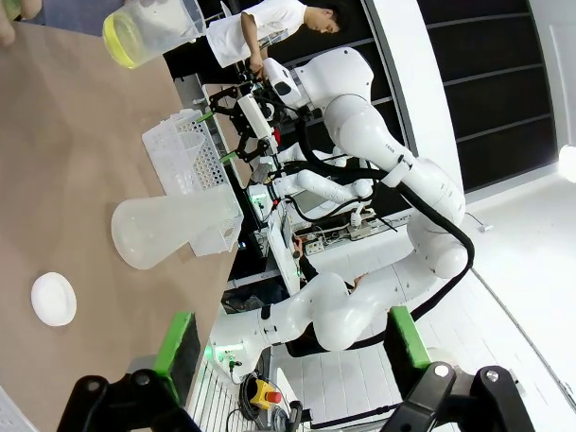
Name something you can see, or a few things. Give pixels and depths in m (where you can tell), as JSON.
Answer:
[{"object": "clear beaker", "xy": [152, 28]}, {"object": "small white disc", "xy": [53, 298], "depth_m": 0.275}, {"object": "empty conical flask", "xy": [171, 231], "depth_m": 0.431}]

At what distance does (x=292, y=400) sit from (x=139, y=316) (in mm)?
1012

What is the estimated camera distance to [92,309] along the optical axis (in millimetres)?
335

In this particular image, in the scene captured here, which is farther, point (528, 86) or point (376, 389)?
point (528, 86)

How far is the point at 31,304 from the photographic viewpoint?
24.9 centimetres

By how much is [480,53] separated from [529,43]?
1.017 m

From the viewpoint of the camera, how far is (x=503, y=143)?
447.6 cm

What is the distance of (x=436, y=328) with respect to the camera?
9.856 feet

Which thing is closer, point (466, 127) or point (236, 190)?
point (236, 190)

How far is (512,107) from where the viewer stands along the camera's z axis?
4.238m

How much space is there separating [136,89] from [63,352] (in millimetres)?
535

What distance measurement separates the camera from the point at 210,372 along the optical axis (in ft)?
2.662

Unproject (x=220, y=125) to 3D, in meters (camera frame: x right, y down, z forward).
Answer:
(-0.353, -0.478, 1.731)

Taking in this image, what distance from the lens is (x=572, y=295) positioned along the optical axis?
2474 millimetres

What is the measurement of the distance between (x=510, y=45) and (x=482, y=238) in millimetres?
2937

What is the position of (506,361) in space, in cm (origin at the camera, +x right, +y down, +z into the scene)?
(185.7, 123.0, 229.5)

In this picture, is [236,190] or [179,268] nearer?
[179,268]

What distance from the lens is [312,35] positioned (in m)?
4.043
